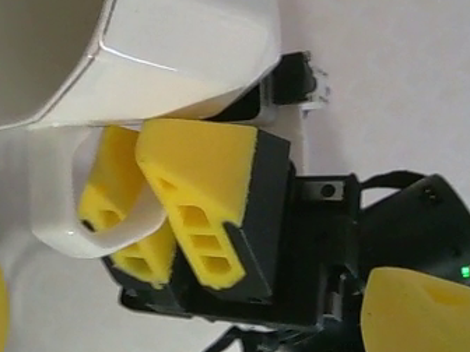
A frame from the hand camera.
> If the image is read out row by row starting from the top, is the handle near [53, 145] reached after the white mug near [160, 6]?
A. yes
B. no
A. yes
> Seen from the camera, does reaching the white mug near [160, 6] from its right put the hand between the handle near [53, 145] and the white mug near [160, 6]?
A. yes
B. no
B. no
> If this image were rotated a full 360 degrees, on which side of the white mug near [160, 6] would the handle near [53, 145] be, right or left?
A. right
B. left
B. left
